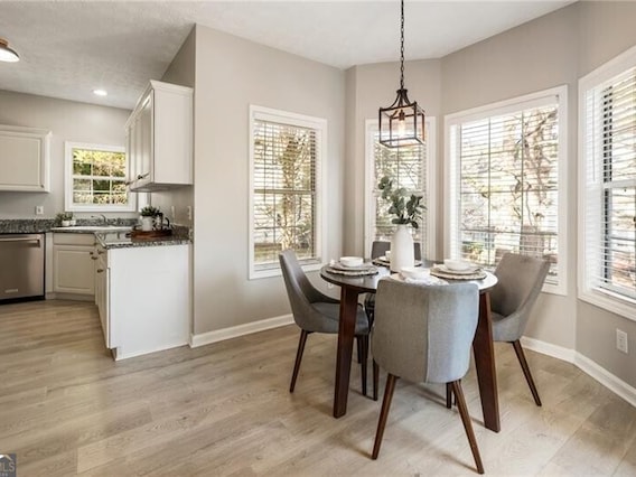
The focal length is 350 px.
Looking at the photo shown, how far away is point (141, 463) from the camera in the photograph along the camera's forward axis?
1.61m

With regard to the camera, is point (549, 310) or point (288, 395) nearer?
point (288, 395)

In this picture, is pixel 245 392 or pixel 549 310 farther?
pixel 549 310

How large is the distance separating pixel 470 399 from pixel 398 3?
290cm

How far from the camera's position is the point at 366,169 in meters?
3.87

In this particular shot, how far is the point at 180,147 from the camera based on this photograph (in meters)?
2.98

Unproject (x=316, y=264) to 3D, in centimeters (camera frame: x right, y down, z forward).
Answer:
(-2, 29, 390)

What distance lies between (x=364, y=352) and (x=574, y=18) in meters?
2.96

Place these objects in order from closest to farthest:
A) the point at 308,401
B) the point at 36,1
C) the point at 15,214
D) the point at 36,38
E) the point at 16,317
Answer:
the point at 308,401, the point at 36,1, the point at 36,38, the point at 16,317, the point at 15,214

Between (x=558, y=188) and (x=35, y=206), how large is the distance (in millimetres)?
6109

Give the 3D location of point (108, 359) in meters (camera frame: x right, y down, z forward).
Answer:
(-1.68, 0.97, 2.71)

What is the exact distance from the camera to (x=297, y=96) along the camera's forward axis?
3.60 meters

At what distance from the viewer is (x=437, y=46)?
341cm

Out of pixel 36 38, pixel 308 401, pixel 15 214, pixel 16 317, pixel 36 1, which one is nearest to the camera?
pixel 308 401

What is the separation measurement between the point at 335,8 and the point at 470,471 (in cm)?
317

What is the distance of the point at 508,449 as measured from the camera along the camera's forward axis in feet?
5.81

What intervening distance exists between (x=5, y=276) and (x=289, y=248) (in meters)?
3.59

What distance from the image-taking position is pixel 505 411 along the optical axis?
2105 mm

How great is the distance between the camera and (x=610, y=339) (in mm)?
2449

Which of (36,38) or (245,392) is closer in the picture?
(245,392)

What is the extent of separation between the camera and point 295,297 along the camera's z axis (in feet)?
7.43

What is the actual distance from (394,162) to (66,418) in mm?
3452

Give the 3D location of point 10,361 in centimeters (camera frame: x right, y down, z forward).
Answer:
(-241, 96, 263)
